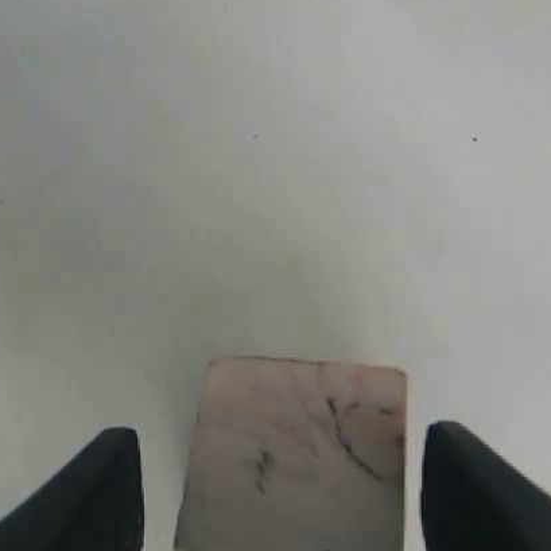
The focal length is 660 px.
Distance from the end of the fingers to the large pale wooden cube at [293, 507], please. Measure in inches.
0.3
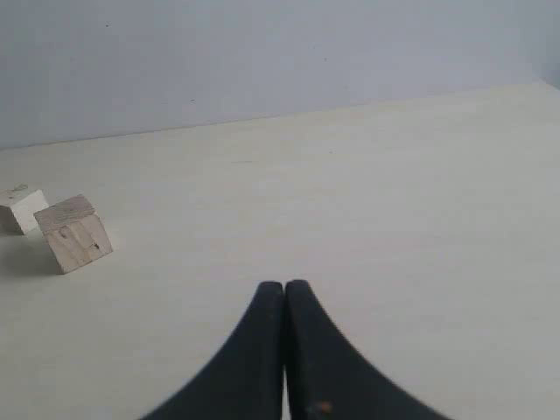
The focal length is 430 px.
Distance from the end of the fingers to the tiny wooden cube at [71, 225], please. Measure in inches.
13.5
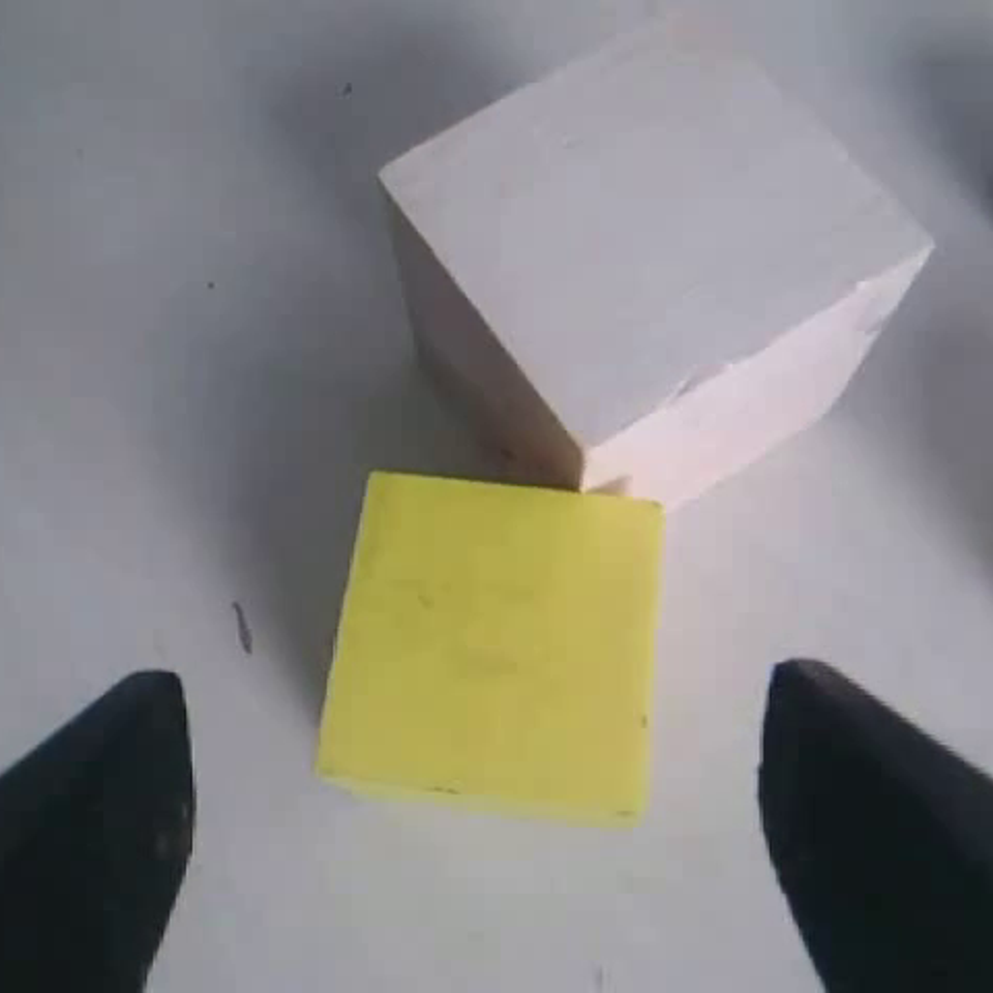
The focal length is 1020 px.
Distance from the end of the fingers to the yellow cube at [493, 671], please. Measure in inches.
2.7
